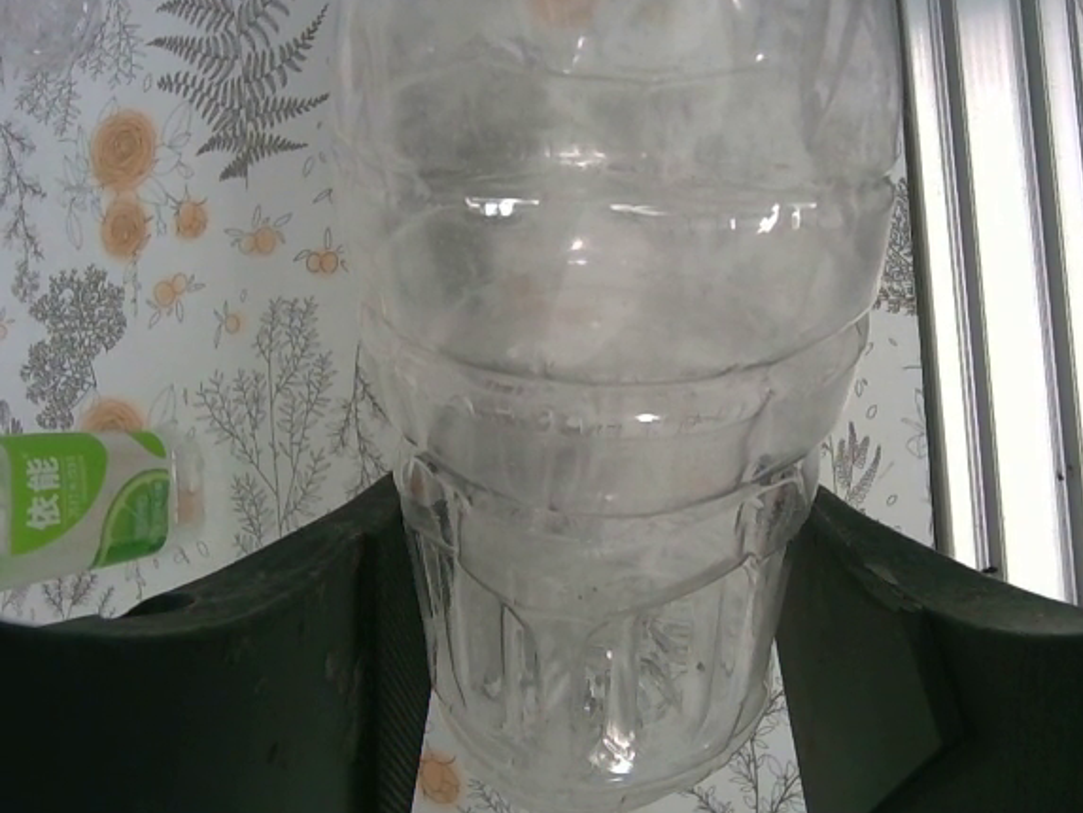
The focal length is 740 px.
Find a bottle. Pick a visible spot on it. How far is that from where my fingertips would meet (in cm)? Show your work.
Where the fingertips would meet: pixel (603, 467), depth ≈ 14.9 cm
Bottle: pixel (89, 500), depth ≈ 28.7 cm
Forward = object depth − fingertip depth = 28.7 − 14.9 = 13.8 cm
Right of the fingertips ≈ -20.0 cm
Down from the fingertips ≈ 3.1 cm
Straight-line distance = √(forward² + right² + down²) = √(13.8² + (-20.0)² + 3.1²) = 24.5 cm
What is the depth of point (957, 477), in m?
0.282
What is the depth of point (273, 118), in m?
0.355
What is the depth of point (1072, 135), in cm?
28.0
